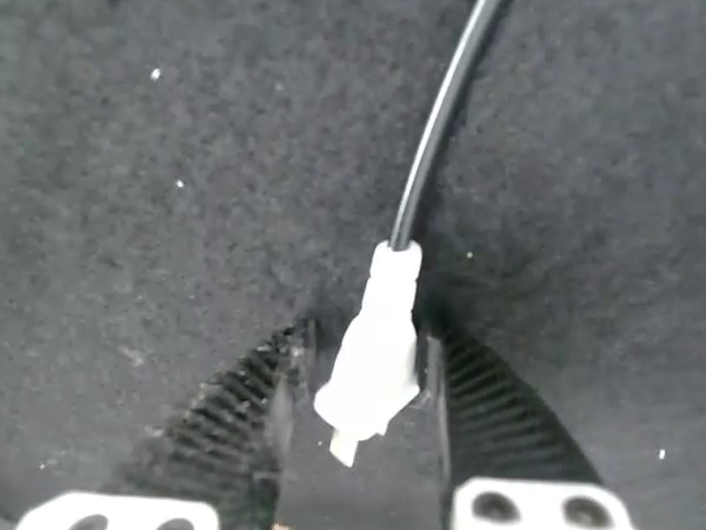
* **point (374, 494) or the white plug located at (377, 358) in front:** white plug located at (377, 358)
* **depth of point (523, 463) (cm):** 8.6
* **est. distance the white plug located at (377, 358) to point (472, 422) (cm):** 2.3
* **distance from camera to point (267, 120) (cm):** 9.1
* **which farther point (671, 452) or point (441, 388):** point (671, 452)
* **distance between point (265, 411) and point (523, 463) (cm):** 4.5
